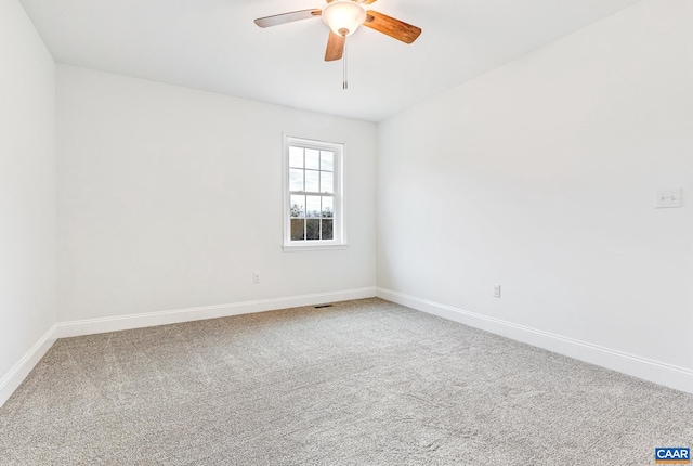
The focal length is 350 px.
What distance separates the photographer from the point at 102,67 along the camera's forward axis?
331 centimetres

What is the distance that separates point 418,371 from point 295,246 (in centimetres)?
241

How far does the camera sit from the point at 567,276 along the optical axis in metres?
2.80

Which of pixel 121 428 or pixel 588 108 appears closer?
pixel 121 428

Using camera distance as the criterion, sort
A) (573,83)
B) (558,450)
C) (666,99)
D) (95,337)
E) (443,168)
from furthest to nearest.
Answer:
(443,168)
(95,337)
(573,83)
(666,99)
(558,450)

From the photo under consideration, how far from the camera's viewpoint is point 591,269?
8.71 feet

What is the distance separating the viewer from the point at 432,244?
4090mm

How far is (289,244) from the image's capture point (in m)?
4.41

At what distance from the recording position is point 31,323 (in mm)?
2594

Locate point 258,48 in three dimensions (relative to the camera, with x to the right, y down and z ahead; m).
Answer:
(-0.75, -1.57, 2.96)

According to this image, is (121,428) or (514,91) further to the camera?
(514,91)

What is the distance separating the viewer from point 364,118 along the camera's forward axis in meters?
4.84

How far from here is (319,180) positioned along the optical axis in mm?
4738

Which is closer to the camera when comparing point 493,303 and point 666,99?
point 666,99

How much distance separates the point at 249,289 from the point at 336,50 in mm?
2810

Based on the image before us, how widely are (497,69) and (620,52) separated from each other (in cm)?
103

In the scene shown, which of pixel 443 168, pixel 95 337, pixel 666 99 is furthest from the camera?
pixel 443 168

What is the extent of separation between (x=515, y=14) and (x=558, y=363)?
2576 mm

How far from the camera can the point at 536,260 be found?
3.02 m

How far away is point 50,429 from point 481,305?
3.36 metres

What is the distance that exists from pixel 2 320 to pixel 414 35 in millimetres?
3119

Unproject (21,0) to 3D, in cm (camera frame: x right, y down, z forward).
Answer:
(-219, -156, 234)

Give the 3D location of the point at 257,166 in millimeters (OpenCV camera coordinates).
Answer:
(-1078, -803, 4199)
